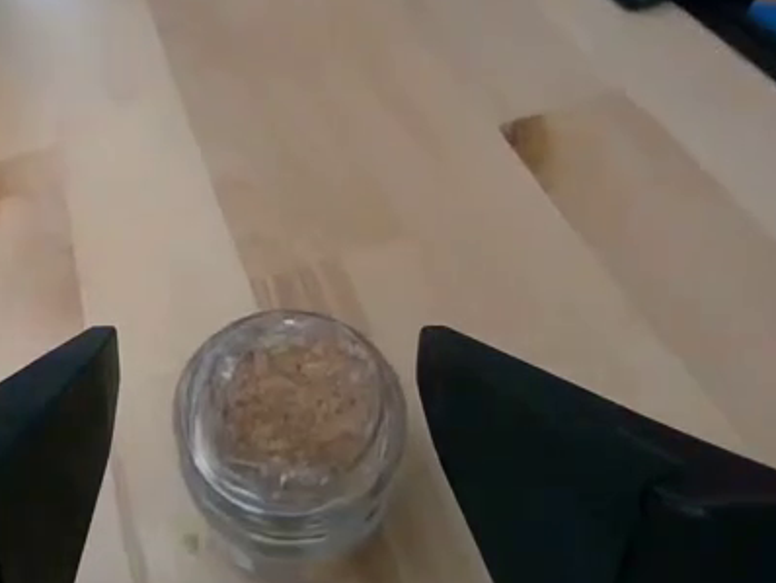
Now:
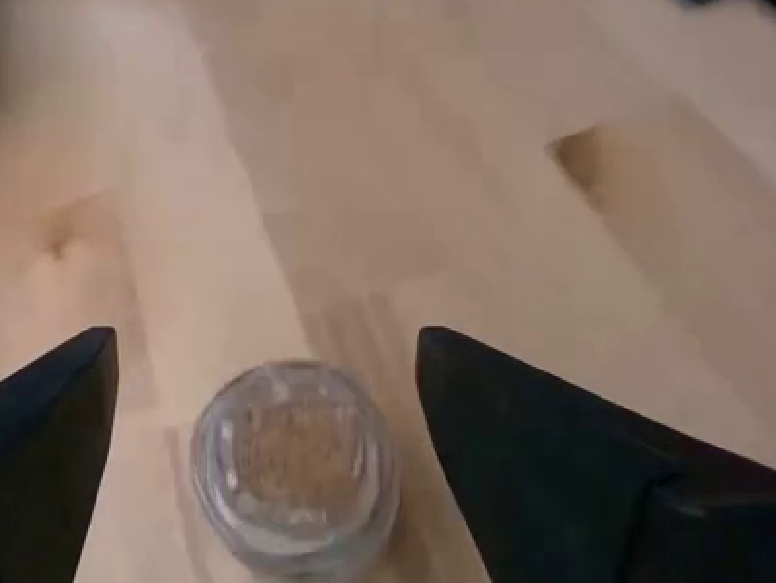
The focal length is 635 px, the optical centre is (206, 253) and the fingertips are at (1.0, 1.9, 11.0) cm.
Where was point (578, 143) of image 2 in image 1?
[529, 126]
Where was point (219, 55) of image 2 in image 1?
[171, 21]
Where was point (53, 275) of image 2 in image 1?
out of view
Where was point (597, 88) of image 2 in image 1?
[545, 78]
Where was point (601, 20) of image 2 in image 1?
[547, 16]
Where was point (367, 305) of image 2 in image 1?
[318, 271]
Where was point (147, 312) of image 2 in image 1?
[83, 271]
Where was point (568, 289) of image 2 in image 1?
[519, 264]
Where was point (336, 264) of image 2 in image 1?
[287, 229]
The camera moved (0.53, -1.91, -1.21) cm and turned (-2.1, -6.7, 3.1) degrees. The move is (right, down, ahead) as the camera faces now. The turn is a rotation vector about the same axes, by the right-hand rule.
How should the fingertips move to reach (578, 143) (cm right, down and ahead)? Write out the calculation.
Match in image 1: (529, 126)
Lens distortion: small
Without the rotation = (529, 126) rotated by (2.1, 6.7, -3.1) degrees = (623, 71)
Disparity in y = 71 - 143 = -72 px
Pixels from centre = 71 - 253 = -182 px
Depth = (focal length * move down - pixels from centre * move ahead) / disparity = (635 * (-1.91) - (-182) * (-1.21)) / (-72) = (-1212.85 - 220.22) / (-72) = -1433.07 / (-72) = 19.9 cm
Right of the camera: about 11.8 cm
Down from the camera: about -3.5 cm
Offset = (right, down, depth) - fingertips = (11.8, -3.5, 19.9) - (1.0, 1.9, 11.0) = (10.8, -5.4, 8.9) cm
If I closed now, would that point be between the fingertips? no
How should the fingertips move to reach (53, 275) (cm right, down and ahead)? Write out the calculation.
Match in image 1: out of view, so can't triangulate
Depth: about 22.3 cm
Right of the camera = (x - centre x) * depth / focal length = (53 - 206) * 22.3 / 635 = -5.4 cm
Down from the camera = (y - centre y) * depth / focal length = (275 - 253) * 22.3 / 635 = 0.8 cm
Offset = (right, down, depth) - fingertips = (-5.4, 0.8, 22.3) - (1.0, 1.9, 11.0) = (-6.4, -1.1, 11.3) cm
If I closed now, would that point be between the fingertips? no
